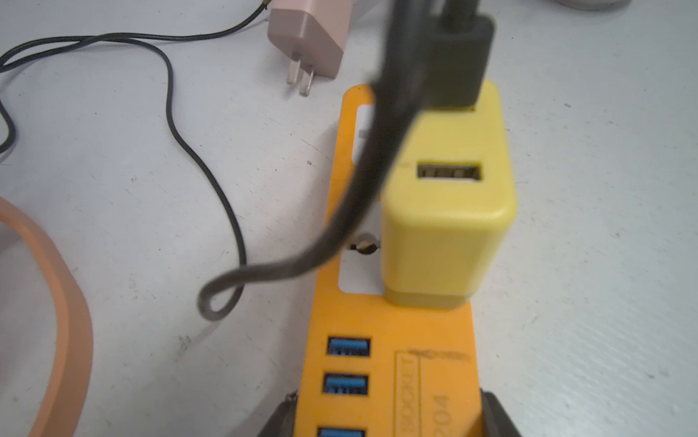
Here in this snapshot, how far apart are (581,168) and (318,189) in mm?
135

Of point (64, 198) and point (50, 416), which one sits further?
point (64, 198)

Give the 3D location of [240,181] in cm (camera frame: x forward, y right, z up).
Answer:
(15.9, -5.6, 1.8)

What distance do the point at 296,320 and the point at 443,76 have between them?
9.7cm

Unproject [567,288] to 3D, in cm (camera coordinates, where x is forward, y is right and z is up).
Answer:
(13.2, 9.1, -2.7)

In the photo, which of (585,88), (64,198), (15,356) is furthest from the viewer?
(585,88)

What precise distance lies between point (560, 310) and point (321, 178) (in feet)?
0.385

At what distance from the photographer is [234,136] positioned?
17.4cm

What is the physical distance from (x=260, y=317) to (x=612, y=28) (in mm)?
291

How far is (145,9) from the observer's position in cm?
24.3

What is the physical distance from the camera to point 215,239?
0.468ft

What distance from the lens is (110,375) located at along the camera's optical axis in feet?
0.378

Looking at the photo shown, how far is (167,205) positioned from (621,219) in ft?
0.711

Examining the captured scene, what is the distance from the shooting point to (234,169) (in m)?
0.163

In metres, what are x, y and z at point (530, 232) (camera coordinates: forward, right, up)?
(0.145, 0.083, -0.006)

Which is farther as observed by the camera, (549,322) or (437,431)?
(549,322)

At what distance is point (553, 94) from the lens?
189mm

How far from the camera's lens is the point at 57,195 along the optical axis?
6.11 inches

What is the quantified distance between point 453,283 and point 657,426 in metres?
0.098

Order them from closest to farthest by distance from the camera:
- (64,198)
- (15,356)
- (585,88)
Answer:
1. (15,356)
2. (64,198)
3. (585,88)

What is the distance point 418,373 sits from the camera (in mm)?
85

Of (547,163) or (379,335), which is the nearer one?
(379,335)

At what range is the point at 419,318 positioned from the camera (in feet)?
0.303
